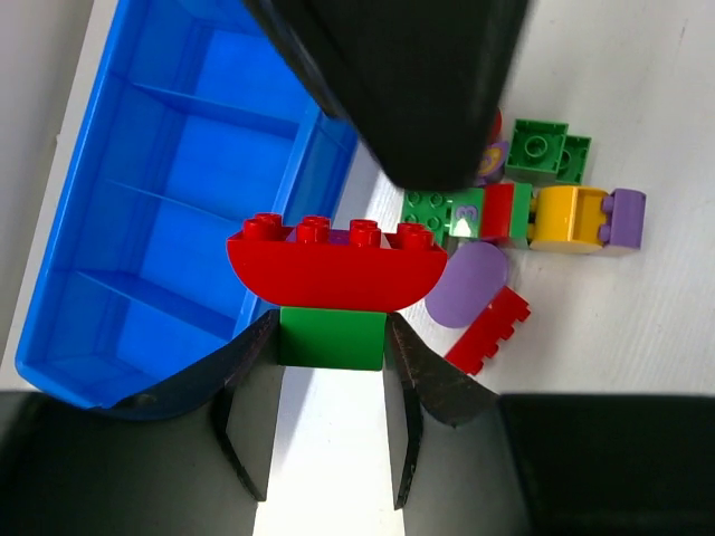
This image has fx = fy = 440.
Figure out the length of the red curved lego at column 306, row 265.
[A] 10.5 cm
[B] 3.6 cm
[C] 6.1 cm
[D] 17.9 cm
Answer: C
Estimate depth: the green lego at column 537, row 140.
[A] 27.3 cm
[B] 15.7 cm
Answer: A
Please report the distance between the lens and the red curved lego at column 306, row 265.
[A] 41.9 cm
[B] 76.3 cm
[C] 23.0 cm
[D] 12.7 cm
Answer: D
Tell me the distance between the green brick at column 318, row 337 and the green lego at column 537, row 140.
[A] 102.4 cm
[B] 21.6 cm
[C] 9.9 cm
[D] 47.1 cm
Answer: B
Could you check which is nearer to the camera, the small purple brick at column 475, row 274 or the green brick at column 318, row 337?
[A] the green brick
[B] the small purple brick
Answer: A
